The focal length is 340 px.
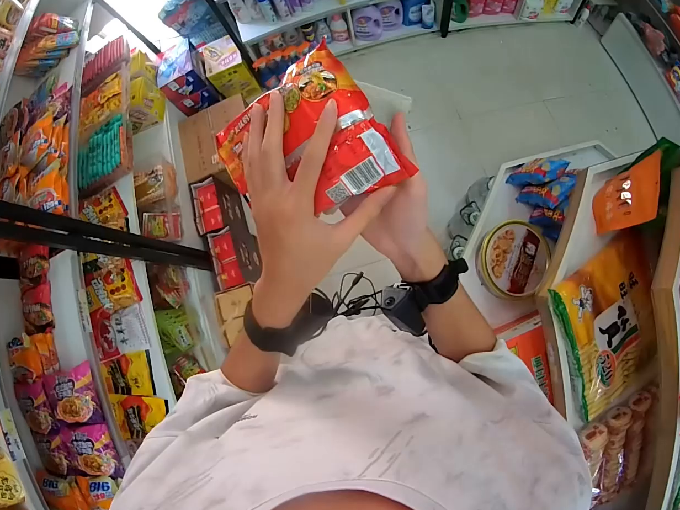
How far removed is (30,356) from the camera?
558 mm

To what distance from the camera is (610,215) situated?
618mm

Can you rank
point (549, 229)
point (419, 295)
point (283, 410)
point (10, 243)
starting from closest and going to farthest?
point (283, 410)
point (419, 295)
point (10, 243)
point (549, 229)

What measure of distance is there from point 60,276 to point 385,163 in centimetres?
86.5

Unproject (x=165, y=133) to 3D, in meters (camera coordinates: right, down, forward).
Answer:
(-0.776, -0.555, 1.315)

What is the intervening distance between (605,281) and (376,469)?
75.1cm

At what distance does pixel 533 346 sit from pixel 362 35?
1.761 meters

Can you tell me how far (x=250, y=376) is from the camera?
37.9 cm

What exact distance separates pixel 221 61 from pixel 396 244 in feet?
5.420

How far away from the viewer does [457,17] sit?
5.289 feet

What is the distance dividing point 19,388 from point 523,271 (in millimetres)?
1539

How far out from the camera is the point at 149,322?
93.2 cm

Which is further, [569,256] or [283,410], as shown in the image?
[569,256]

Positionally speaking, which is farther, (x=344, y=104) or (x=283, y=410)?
(x=283, y=410)

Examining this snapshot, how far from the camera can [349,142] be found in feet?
0.891

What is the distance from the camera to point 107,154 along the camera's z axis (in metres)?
0.927

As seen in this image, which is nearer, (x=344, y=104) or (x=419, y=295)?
(x=344, y=104)

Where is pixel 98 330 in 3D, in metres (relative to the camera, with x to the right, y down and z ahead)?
(-0.771, 0.240, 0.871)

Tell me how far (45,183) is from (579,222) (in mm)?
1346

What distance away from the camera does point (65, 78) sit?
0.761 meters

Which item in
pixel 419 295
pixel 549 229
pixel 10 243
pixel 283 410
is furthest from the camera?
pixel 549 229

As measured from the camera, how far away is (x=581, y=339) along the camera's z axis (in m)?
0.594

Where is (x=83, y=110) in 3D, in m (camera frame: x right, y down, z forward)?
(-1.037, -0.612, 1.003)
